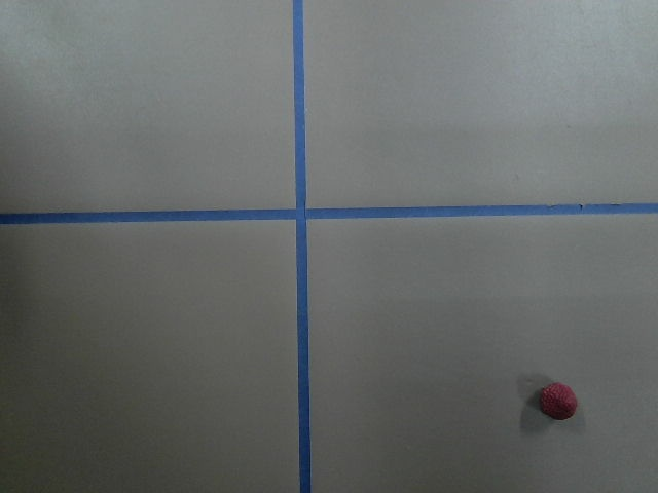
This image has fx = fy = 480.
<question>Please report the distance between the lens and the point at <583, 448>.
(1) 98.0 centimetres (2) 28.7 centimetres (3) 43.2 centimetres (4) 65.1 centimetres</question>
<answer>3</answer>
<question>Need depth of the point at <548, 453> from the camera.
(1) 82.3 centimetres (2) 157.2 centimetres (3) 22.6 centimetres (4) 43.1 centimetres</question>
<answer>4</answer>
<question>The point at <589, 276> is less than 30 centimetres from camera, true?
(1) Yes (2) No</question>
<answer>2</answer>
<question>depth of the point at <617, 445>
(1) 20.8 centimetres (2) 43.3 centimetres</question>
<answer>2</answer>
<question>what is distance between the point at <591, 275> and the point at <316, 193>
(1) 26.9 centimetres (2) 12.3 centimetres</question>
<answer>1</answer>
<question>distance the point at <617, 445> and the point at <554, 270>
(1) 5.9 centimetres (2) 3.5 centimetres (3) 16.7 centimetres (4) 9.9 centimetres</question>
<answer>3</answer>
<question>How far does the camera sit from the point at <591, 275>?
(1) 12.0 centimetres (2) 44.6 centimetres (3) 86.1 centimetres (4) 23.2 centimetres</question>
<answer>2</answer>
